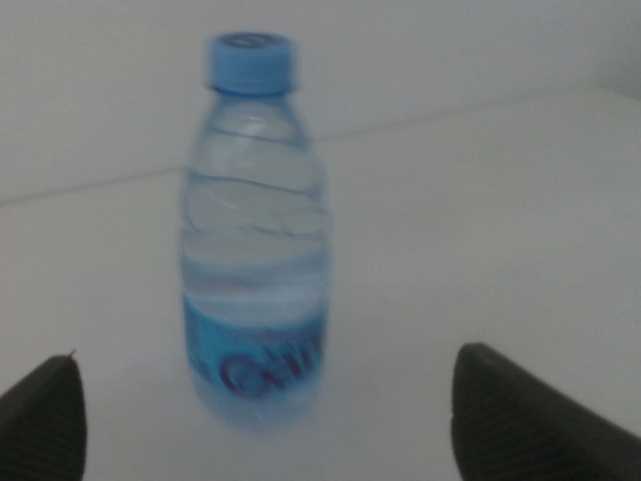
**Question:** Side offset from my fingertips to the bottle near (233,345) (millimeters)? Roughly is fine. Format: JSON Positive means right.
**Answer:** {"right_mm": -9}

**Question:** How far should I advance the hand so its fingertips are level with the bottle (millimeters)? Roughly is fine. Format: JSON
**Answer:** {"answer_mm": 117}

